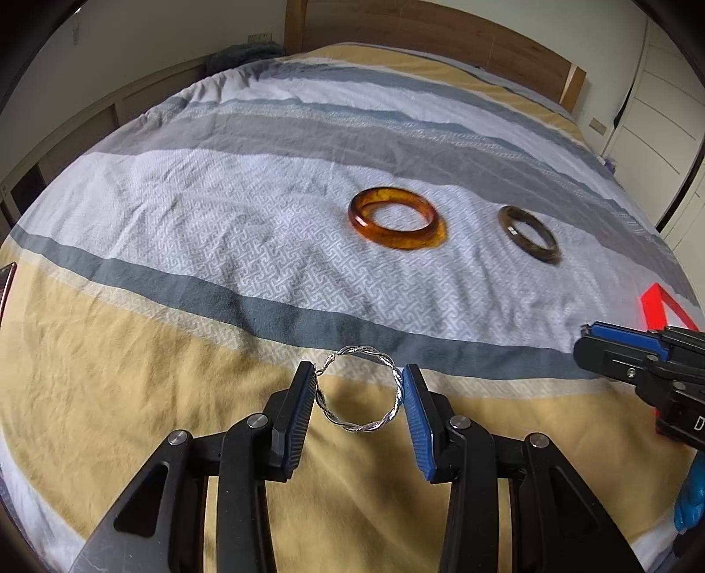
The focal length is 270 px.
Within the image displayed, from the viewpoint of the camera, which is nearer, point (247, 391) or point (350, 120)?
point (247, 391)

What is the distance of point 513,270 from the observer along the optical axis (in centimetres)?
19.8

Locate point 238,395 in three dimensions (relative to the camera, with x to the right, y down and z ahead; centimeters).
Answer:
(-6.0, 4.8, 12.1)

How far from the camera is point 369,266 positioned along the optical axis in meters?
0.18

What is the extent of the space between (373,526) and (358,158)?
0.32m

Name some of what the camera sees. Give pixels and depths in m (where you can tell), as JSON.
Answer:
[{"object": "brown bangle", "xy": [528, 234]}, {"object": "twisted silver hoop", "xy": [360, 388]}, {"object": "striped bedspread", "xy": [220, 246], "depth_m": 0.172}, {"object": "amber bangle", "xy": [394, 217]}]

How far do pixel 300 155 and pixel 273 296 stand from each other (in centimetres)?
19.0

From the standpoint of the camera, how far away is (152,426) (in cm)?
10.0

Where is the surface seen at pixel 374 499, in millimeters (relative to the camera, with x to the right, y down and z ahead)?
(8, 95, 105)

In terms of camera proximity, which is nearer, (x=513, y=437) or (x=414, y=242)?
(x=513, y=437)

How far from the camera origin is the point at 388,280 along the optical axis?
0.18 meters

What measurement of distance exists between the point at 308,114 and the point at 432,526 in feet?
1.67

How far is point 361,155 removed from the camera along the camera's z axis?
282 mm

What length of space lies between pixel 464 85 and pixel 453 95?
0.35 metres

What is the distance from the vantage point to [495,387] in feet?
0.48

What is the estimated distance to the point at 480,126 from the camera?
1.477 ft

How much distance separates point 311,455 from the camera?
11.3cm

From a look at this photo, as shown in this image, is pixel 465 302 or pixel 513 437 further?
pixel 465 302
